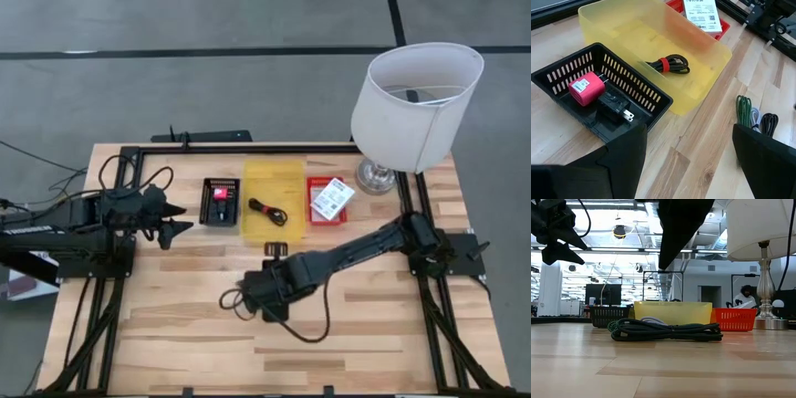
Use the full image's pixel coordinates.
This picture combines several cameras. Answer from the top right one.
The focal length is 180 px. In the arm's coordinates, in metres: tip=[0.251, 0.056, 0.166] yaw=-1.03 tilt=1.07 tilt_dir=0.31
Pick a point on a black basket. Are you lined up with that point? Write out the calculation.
Black basket: pixel (563, 72)
Where the gripper would land if it went straight down: (633, 191)
Offset right in the image ≈ -0.129 m
Offset up in the image ≈ 0.135 m
Image right, in the arm's axes = (cos(yaw), sin(yaw)) = (cos(-1.03), sin(-1.03)) = (0.515, -0.857)
Image up, in the arm's axes = (-sin(yaw), cos(yaw)) = (0.857, 0.515)
Move = offset right × image right + offset up × image up = -0.129 × (0.515, -0.857) + 0.135 × (0.857, 0.515) = (0.049, 0.180) m
Goal = tip + move = (0.251, 0.056) + (0.049, 0.180) = (0.300, 0.236) m
Length of the move = √(0.049² + 0.180²) = 0.187 m
Lined up (within 0.02 m)? 0.187 ≥ 0.02, so no
